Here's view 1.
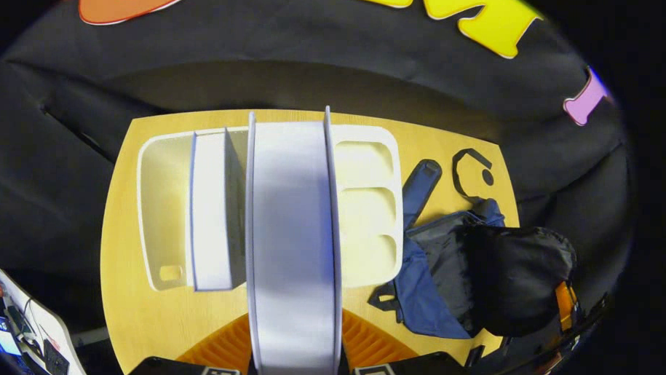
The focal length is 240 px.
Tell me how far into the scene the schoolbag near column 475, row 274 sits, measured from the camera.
14.6 in
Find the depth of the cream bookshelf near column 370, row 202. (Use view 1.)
10.4 in
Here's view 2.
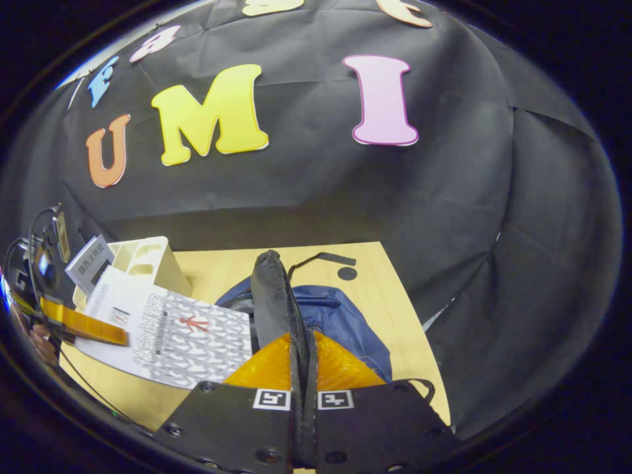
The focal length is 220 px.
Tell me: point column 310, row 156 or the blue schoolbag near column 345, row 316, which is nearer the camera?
The blue schoolbag near column 345, row 316
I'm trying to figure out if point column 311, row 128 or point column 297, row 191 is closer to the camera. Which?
Point column 311, row 128
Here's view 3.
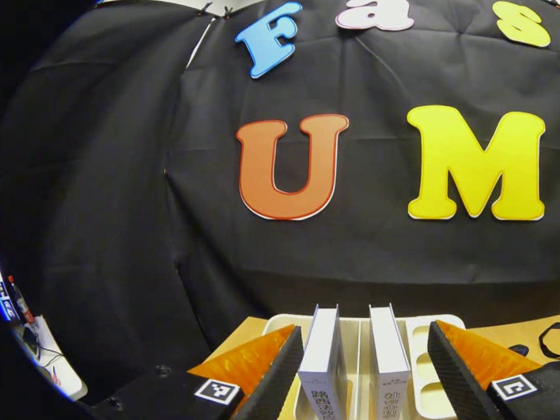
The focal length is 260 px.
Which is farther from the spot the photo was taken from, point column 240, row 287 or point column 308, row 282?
Point column 240, row 287
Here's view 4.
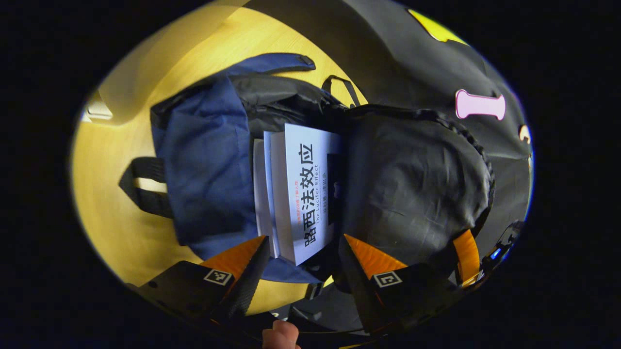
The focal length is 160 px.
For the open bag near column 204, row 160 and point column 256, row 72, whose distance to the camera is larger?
Point column 256, row 72
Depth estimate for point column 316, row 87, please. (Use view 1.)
15.9 in
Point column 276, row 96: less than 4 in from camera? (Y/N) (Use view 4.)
N
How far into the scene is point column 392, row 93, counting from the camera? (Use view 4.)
15.3 in
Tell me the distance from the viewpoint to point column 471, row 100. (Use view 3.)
15.4 in
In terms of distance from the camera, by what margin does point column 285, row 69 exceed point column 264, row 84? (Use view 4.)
2.2 in
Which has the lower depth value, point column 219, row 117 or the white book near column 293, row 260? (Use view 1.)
The white book near column 293, row 260
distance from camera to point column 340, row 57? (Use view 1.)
13.2 in
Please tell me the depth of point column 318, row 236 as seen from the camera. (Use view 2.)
27.8 in
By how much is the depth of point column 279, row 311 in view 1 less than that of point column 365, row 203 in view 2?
21.3 in
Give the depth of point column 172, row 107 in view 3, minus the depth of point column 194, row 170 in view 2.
6.8 in
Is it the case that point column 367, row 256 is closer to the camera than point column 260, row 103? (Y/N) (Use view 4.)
Y
